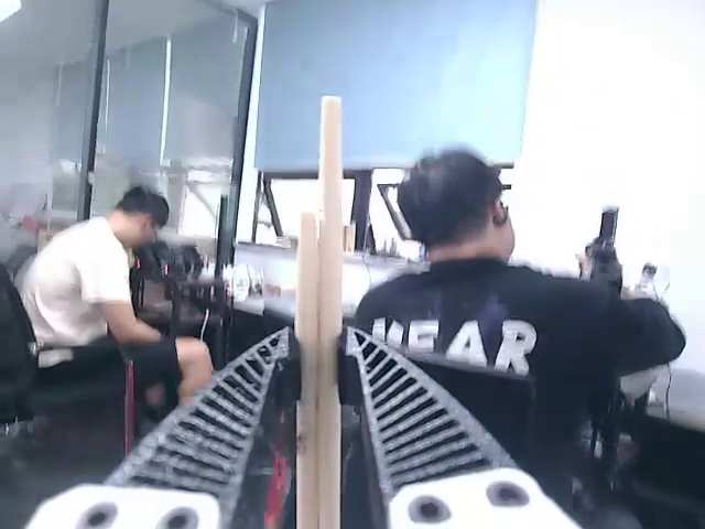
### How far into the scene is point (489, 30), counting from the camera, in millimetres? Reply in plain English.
The distance between the lens and point (489, 30) is 2254 mm.

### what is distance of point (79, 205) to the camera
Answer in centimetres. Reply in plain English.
The distance between the lens and point (79, 205) is 264.8 cm.

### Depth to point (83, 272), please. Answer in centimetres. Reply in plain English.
In this image, the depth of point (83, 272) is roughly 161.4 cm.

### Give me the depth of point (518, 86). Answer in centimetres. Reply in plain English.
Point (518, 86) sits 216.3 cm from the camera.

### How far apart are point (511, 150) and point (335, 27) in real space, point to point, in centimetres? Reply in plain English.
Taking depth into account, point (511, 150) and point (335, 27) are 126.8 cm apart.

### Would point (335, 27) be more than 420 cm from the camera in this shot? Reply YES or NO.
NO

